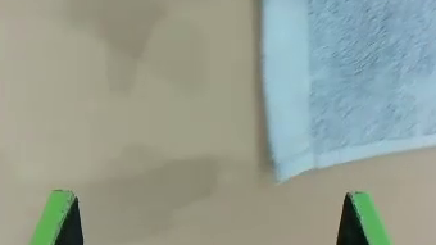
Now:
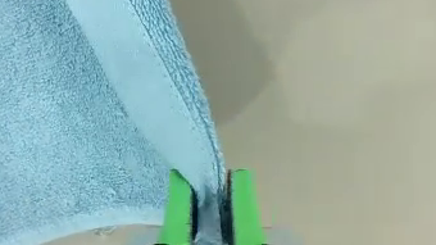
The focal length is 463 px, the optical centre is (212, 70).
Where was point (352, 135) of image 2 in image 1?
out of view
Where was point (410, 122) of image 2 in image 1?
out of view
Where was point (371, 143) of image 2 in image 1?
out of view
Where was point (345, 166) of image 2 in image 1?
out of view
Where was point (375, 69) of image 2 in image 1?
out of view
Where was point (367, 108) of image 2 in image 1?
out of view
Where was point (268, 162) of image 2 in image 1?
out of view
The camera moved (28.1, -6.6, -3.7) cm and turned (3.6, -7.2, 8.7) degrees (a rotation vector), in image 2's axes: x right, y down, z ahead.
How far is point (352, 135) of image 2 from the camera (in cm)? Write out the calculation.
Match in image 1: out of view, so can't triangulate
Depth ≈ 20.8 cm
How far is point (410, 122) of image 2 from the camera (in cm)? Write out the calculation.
Match in image 1: out of view, so can't triangulate
Depth ≈ 20.7 cm
